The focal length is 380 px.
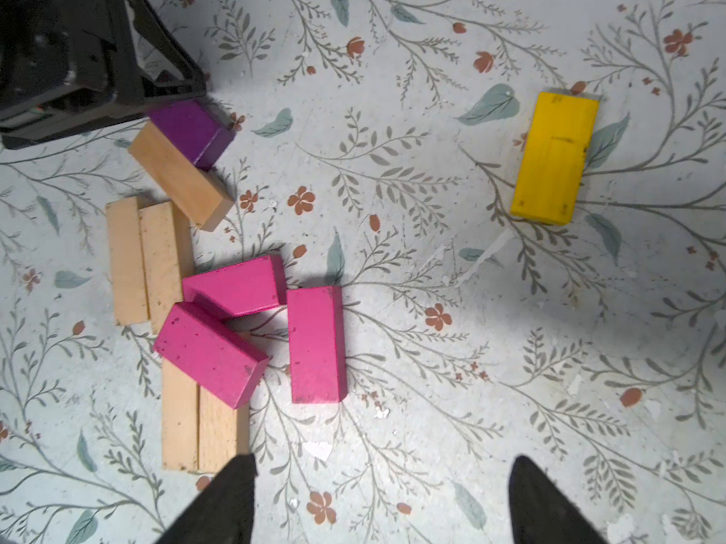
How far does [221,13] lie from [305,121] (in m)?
0.097

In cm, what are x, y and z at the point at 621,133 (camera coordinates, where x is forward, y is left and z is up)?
(18.9, -13.7, 6.9)

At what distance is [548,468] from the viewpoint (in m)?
0.192

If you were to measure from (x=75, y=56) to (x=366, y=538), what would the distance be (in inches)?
9.87

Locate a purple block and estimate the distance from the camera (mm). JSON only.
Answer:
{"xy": [193, 130], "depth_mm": 240}

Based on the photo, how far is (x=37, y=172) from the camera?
0.289m

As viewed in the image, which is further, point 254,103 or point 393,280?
point 254,103

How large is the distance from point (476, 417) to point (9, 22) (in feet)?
0.835

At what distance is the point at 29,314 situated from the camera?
0.935ft

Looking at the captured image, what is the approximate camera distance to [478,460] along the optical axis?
201mm

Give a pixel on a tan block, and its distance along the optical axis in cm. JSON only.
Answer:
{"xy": [181, 176], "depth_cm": 24.1}

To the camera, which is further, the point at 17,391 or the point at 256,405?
the point at 17,391

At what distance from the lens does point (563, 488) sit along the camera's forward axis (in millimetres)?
189

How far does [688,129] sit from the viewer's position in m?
0.180

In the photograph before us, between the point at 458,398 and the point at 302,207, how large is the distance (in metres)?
0.139

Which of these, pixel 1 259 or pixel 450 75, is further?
pixel 1 259

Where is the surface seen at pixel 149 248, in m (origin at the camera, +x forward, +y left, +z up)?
(0.242, 0.132, 0.014)

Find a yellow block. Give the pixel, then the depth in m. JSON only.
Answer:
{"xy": [553, 159], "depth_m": 0.184}

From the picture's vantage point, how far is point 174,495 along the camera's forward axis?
0.813 ft

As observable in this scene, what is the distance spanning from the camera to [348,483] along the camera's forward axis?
0.719ft
